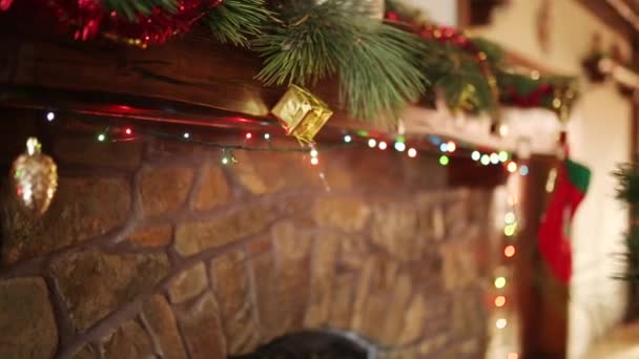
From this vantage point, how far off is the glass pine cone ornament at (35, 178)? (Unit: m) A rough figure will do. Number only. 1.2
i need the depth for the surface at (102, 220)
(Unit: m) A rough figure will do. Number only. 1.5
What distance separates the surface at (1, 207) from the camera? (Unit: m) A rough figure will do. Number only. 1.4
